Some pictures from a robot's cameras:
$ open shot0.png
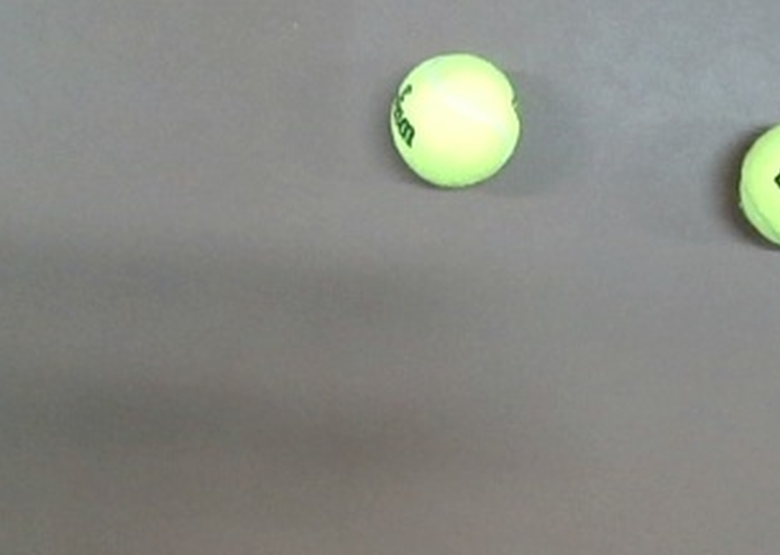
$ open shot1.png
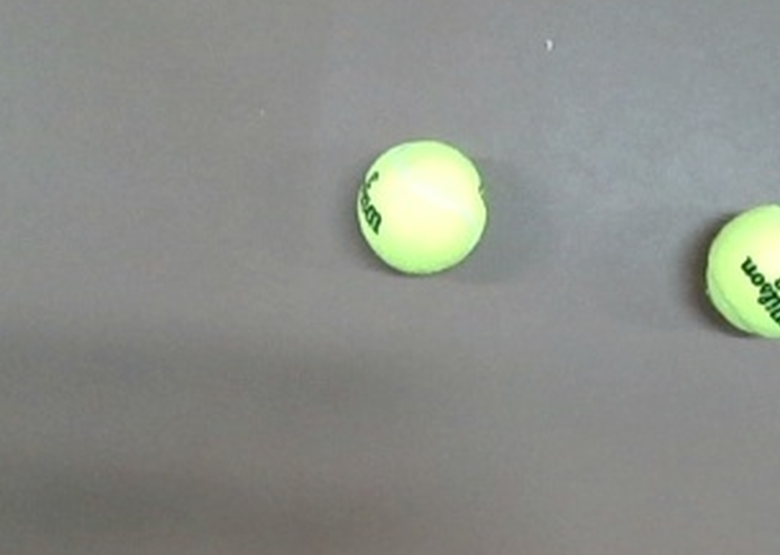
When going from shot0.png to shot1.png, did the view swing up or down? Up.
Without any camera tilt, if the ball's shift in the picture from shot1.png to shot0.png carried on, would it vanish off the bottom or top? Top.
